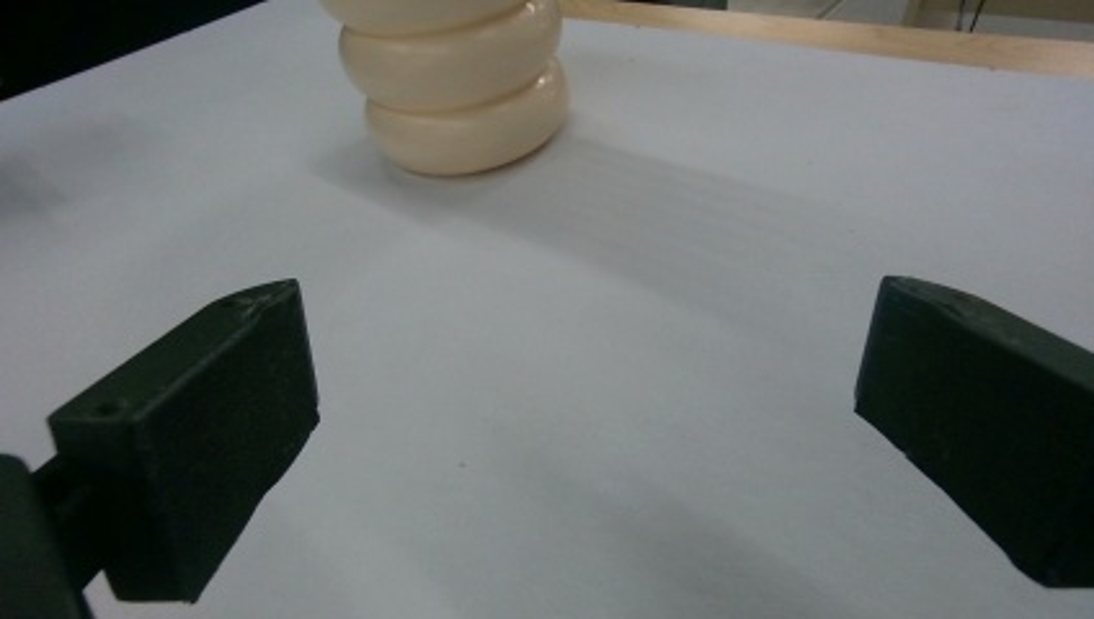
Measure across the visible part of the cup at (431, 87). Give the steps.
Physical span ≈ 9.4 cm
Edge pixels: (359, 87), (566, 87)
Span in the image = 566 − 359 = 207 px
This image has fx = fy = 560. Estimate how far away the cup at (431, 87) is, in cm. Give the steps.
Distance = focal length × physical span ÷ span in the image = 560 × 9.4 ÷ 207 = 25.4 cm
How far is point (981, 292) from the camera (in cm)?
17.5
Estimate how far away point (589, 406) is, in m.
0.165
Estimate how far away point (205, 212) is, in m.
0.278
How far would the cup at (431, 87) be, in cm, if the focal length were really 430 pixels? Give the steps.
Distance = focal length × physical span ÷ span in the image = 430 × 9.4 ÷ 207 = 19.5 cm
